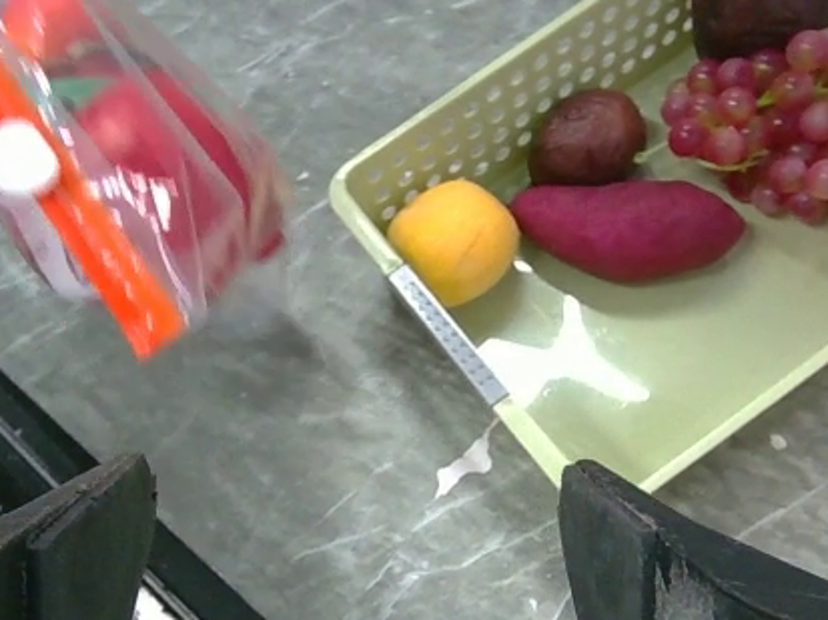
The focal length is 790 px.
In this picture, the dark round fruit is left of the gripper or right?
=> Right
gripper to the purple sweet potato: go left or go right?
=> Right
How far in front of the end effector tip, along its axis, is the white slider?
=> 64 mm
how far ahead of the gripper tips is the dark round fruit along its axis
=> 270 mm
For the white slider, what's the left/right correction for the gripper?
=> Left: 77 mm
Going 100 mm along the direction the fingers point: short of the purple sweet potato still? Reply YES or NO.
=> YES
